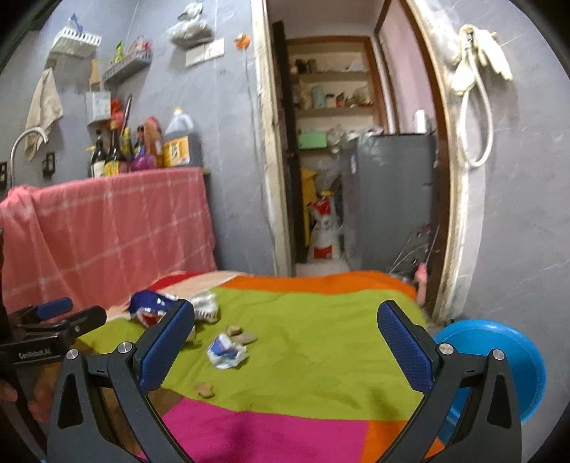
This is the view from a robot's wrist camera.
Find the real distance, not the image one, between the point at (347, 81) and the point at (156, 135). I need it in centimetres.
186.9cm
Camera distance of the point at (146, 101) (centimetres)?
69.0cm
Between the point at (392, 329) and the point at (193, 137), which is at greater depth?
The point at (193, 137)
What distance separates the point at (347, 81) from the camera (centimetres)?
164.7cm
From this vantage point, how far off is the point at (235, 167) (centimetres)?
72.7cm
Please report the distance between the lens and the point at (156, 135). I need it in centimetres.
62.7cm
